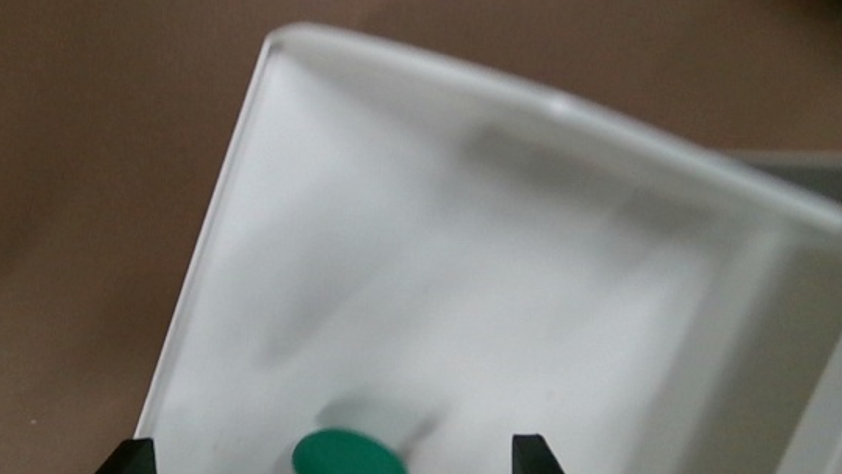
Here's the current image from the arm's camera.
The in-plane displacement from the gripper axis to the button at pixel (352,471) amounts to 0.2 in to the right and 0.9 in down.
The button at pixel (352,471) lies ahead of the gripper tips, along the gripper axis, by 1.1 in.
